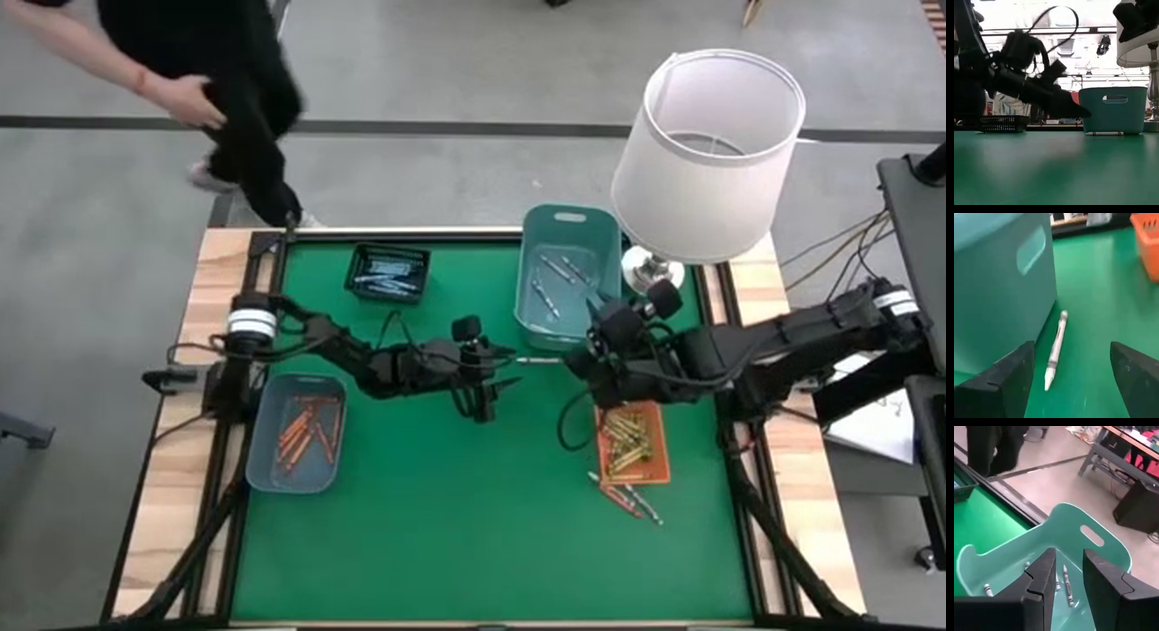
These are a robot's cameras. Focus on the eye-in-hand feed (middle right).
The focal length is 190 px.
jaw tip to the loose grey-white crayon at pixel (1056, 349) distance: 7.0 cm
